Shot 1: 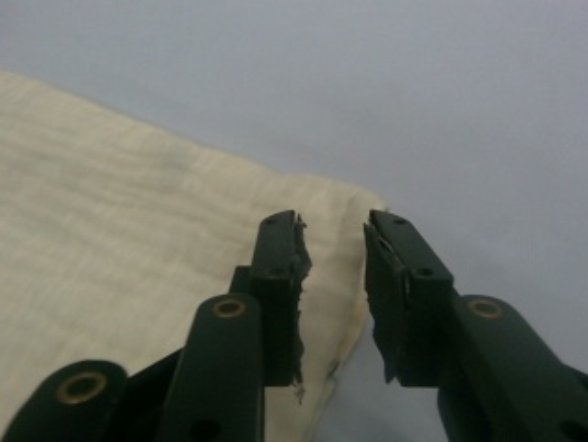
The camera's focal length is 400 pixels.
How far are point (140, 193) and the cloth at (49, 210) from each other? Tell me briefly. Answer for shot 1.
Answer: roughly 37 mm
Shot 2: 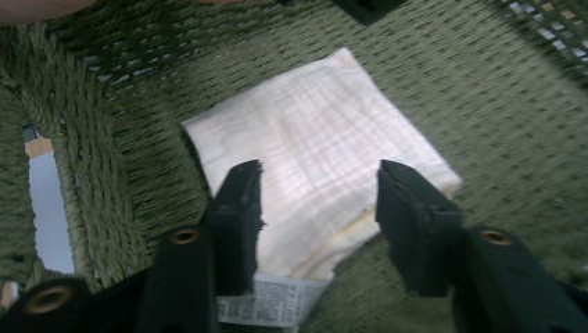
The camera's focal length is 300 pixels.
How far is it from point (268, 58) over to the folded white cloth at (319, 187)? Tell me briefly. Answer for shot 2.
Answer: 134 mm or so.
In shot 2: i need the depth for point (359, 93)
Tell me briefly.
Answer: Approximately 202 mm.
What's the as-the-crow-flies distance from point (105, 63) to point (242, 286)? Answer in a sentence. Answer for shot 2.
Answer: My estimate is 230 mm.
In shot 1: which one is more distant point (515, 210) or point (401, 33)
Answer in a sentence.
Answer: Point (401, 33) is farther.
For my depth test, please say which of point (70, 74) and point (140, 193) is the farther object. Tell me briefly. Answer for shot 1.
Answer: Point (70, 74), I'd say.
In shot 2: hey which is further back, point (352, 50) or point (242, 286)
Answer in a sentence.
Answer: Point (352, 50) is more distant.
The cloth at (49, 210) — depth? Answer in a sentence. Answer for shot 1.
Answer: The cloth at (49, 210) sits about 154 mm away.
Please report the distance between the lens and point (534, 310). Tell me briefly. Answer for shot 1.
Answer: 123 mm from the camera.
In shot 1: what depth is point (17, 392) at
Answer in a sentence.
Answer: Its depth is about 112 mm.
